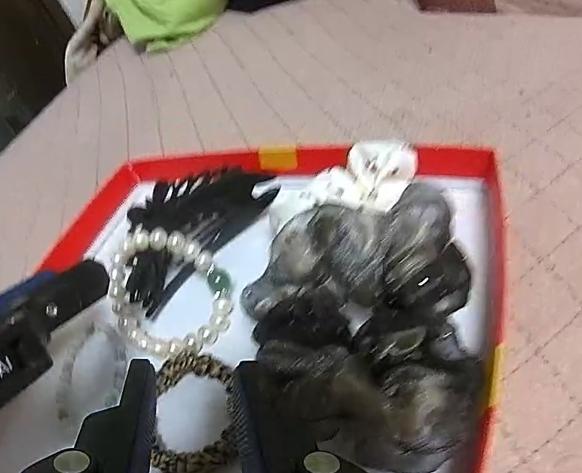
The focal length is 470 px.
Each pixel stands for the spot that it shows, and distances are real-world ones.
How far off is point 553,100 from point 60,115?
1.950ft

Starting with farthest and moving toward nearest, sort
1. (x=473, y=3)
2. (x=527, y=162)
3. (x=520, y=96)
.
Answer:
(x=473, y=3) → (x=520, y=96) → (x=527, y=162)

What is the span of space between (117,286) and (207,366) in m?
0.069

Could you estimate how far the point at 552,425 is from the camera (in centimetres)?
15.9

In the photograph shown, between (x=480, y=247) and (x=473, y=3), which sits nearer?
(x=480, y=247)

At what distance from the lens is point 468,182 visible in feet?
0.837

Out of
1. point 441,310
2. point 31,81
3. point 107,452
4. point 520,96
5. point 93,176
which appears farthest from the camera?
point 31,81

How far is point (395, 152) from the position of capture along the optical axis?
0.791 ft

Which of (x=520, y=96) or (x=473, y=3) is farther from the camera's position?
(x=473, y=3)

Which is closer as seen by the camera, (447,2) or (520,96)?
(520,96)

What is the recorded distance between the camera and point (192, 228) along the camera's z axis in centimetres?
24.8

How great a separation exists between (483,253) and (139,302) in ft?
0.612

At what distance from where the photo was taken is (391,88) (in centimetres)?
37.3

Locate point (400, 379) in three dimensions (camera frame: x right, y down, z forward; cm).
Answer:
(3.8, 4.7, 14.8)

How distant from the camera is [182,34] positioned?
576 millimetres

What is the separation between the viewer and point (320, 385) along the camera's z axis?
0.144m

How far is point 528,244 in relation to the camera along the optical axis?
0.225 metres

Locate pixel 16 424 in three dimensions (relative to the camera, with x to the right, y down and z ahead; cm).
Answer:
(-15.1, 10.7, 21.2)

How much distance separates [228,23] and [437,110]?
14.45 inches

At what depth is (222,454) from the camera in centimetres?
17.4

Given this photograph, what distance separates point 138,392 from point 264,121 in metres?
0.318

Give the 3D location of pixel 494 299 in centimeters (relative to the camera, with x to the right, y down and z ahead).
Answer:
(9.0, 2.6, 18.8)

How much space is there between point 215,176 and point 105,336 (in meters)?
0.113
